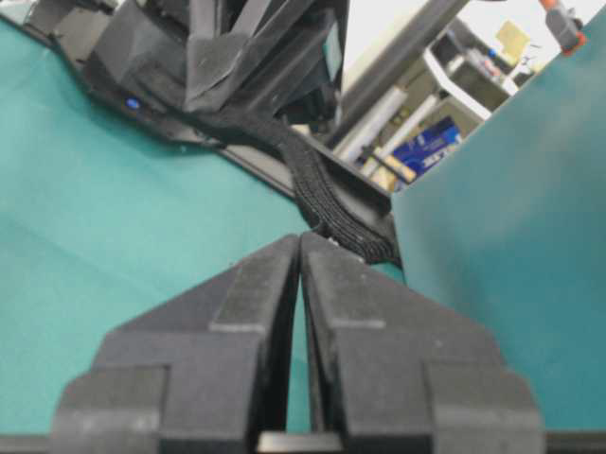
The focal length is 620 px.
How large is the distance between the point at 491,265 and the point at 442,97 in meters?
1.828

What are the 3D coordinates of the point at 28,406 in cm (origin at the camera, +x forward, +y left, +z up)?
(32.4, 14.3, -9.1)

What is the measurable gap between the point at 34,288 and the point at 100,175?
14.9 centimetres

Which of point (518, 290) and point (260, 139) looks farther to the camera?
point (518, 290)

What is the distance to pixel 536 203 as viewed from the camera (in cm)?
64.2

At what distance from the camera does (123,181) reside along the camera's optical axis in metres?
0.517

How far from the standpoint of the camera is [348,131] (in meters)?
2.934

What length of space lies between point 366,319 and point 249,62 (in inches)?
4.91

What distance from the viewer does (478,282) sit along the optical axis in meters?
0.647

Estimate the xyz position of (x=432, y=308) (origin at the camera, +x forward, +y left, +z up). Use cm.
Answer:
(9.3, -2.0, -1.1)

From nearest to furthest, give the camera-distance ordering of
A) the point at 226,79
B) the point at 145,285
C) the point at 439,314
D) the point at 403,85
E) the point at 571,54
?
the point at 439,314
the point at 226,79
the point at 145,285
the point at 571,54
the point at 403,85

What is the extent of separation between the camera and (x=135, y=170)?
540 millimetres

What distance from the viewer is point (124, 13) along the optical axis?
582 millimetres

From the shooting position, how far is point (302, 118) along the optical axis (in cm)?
27.8

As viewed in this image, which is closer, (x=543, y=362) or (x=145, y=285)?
(x=145, y=285)

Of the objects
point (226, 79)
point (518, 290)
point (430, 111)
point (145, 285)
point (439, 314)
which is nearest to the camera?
point (439, 314)

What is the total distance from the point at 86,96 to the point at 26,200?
6.92 inches

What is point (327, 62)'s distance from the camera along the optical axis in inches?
9.38

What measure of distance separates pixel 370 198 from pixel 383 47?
6.711 ft

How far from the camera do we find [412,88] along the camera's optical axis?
2.868m

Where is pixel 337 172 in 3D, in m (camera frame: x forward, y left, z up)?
(0.845, -0.051, 0.085)

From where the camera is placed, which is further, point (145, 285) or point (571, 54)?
point (571, 54)

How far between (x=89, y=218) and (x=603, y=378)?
41.1cm
